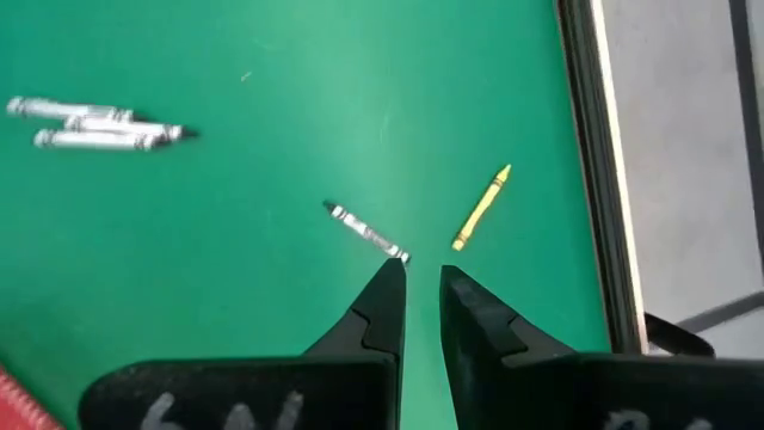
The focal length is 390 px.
How far laterally do the gripper fingers have to travel to be aligned with the silver crayon at (368, 232)? Answer in a sentence.
=> The left/right gap between the gripper fingers and the silver crayon at (368, 232) measures 1.0 inches left.
In the approach direction, what's the distance between the fingertips and the silver crayon at (368, 232)? Answer in a sentence.
=> The fingertips would come level with the silver crayon at (368, 232) after a forward move of 8.3 inches.
